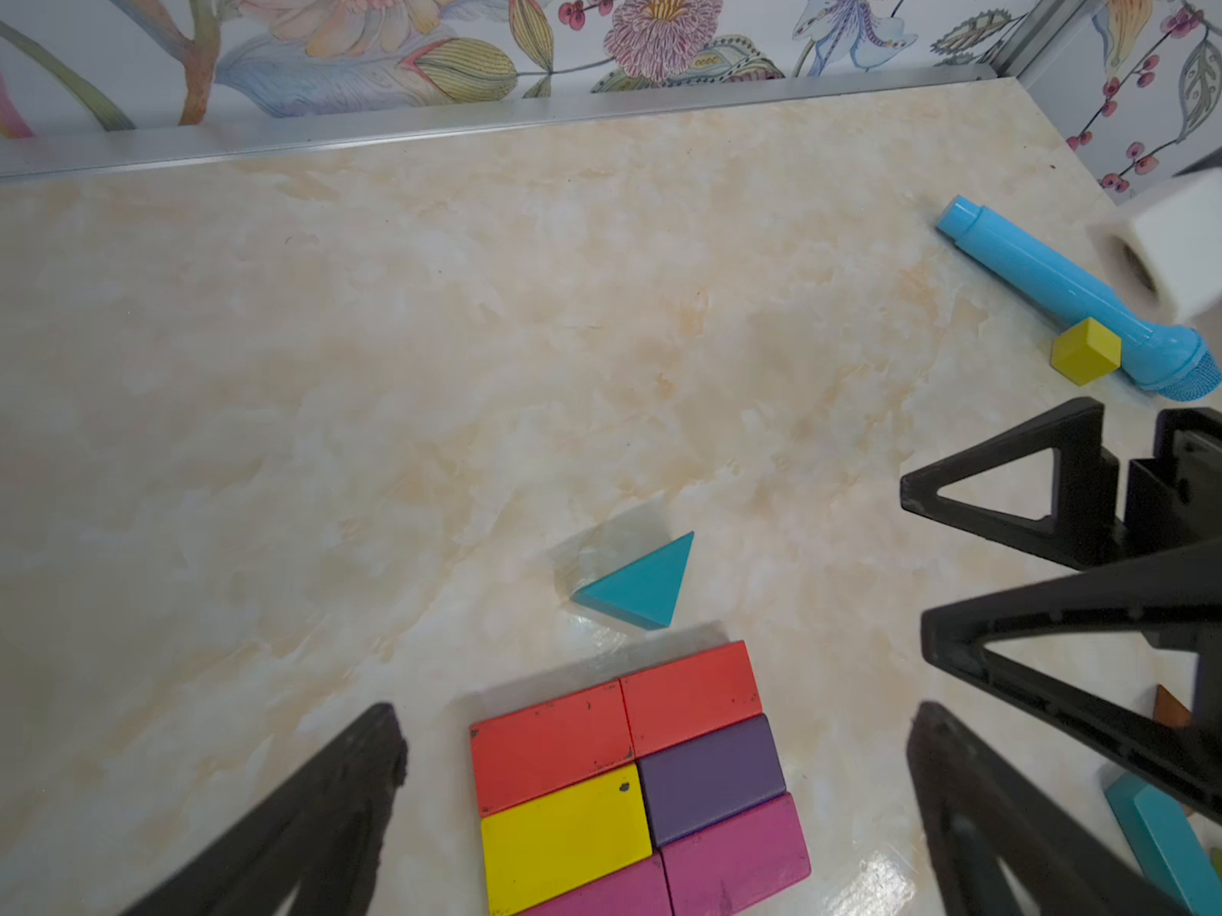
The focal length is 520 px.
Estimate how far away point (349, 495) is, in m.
0.227
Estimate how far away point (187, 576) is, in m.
0.200
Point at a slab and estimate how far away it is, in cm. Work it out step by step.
Location: (714, 775)
Edges: (646, 804), (777, 754)
Span in the image = √((777 - 646)² + (804 - 754)²) = 140 px
Physical span ≈ 5.9 cm
Distance = focal length × physical span / span in the image = 520 × 5.9 / 140 = 21.9 cm
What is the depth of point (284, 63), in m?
0.286
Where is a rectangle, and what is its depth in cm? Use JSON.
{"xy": [575, 833], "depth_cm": 19.4}
